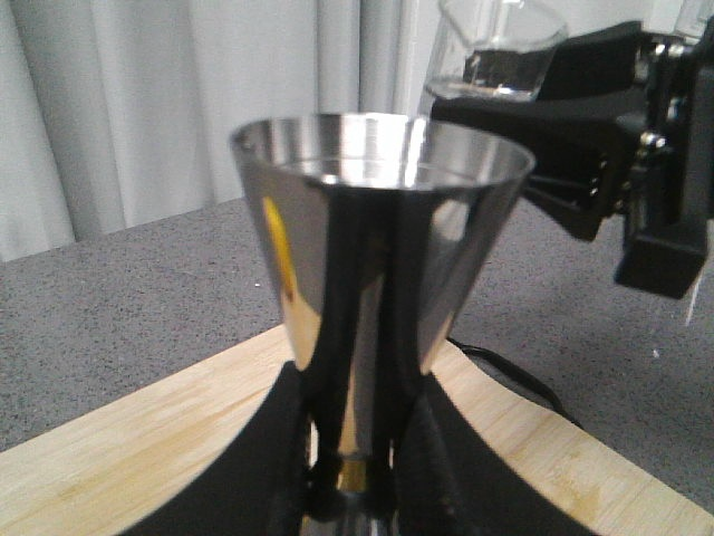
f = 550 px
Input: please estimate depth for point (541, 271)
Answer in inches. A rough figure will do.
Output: Somewhere near 21 inches.
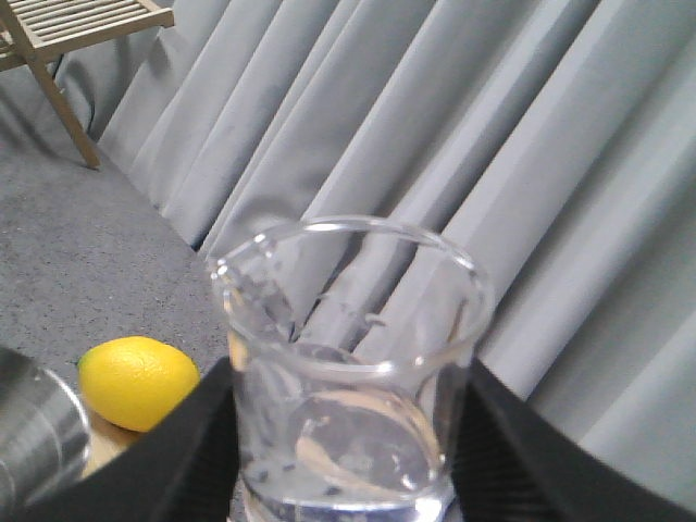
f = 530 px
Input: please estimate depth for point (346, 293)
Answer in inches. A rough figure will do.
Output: Somewhere near 5 inches.
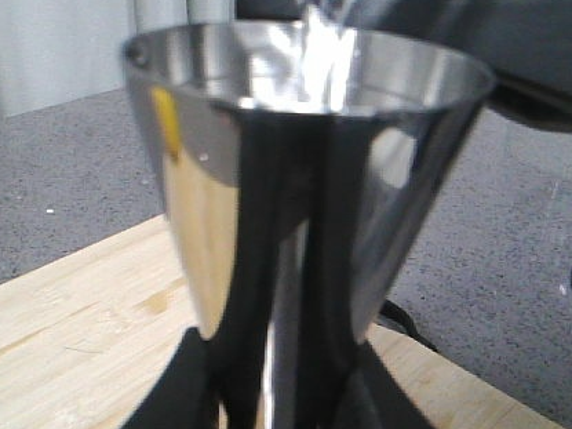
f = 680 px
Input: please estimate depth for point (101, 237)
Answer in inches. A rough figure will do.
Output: Somewhere near 17 inches.
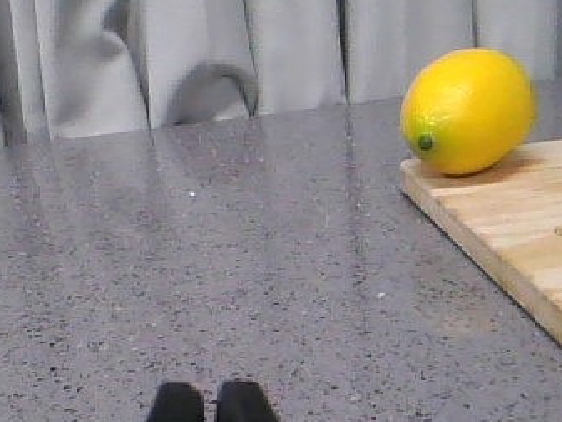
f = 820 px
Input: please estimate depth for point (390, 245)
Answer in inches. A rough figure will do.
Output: Somewhere near 17 inches.
